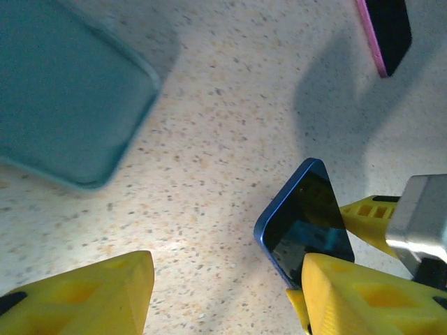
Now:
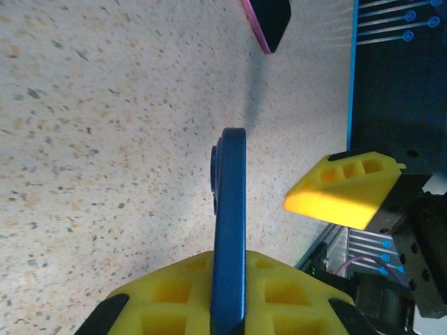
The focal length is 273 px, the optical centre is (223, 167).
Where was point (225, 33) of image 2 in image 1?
[348, 58]
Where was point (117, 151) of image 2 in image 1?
[258, 141]
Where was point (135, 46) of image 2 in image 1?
[281, 64]
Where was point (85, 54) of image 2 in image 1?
[250, 68]
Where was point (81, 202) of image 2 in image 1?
[230, 174]
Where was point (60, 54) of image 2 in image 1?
[236, 67]
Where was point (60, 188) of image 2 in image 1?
[220, 160]
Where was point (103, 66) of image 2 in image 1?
[259, 77]
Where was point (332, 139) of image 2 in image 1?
[444, 172]
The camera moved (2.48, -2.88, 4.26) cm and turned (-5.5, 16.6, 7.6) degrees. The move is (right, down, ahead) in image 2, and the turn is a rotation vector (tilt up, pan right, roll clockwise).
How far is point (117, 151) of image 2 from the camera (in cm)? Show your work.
In image 1: (258, 141)
Lens distortion: small
Without the rotation = (258, 141) rotated by (5.5, -16.6, -7.6) degrees = (173, 115)
Shift in x = 173 − 117 = 56 px
Pixels from centre = 173 − 223 = -50 px
Depth = (focal length × move right − pixels from centre × move ahead) / shift = (273 × 2.48 − (-50) × 4.26) / 56 = (677.04 − (-213)) / 56 = 890.04 / 56 = 15.9 cm
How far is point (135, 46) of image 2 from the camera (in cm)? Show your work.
In image 1: (281, 64)
Lens distortion: small
Without the rotation = (281, 64) rotated by (5.5, -16.6, -7.6) degrees = (186, 32)
Shift in x = 186 − 135 = 51 px
Pixels from centre = 186 − 223 = -37 px
Depth = (focal length × move right − pixels from centre × move ahead) / shift = (273 × 2.48 − (-37) × 4.26) / 51 = (677.04 − (-157.62)) / 51 = 834.66 / 51 = 16.4 cm
